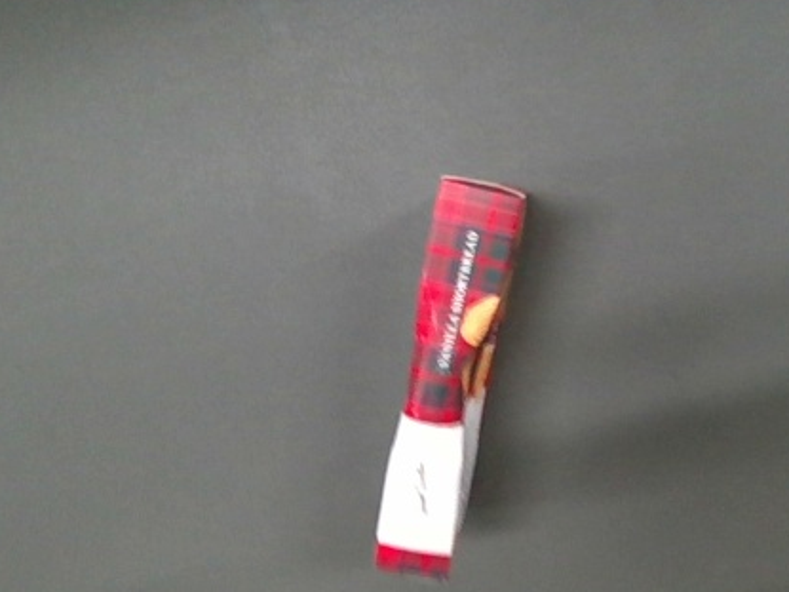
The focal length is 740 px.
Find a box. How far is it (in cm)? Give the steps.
Pixel: (453, 377)
Opposite edges: (406, 570), (485, 184)
Size in pixels = √((485 - 406)² + (570 - 184)²) = 394 px
Actual size ≈ 20.4 cm
Depth = focal length · actual size / size in pixels = 740 · 20.4 / 394 = 38.3 cm
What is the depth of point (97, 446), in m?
0.493
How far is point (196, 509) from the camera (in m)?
0.501
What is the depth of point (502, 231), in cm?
35.4
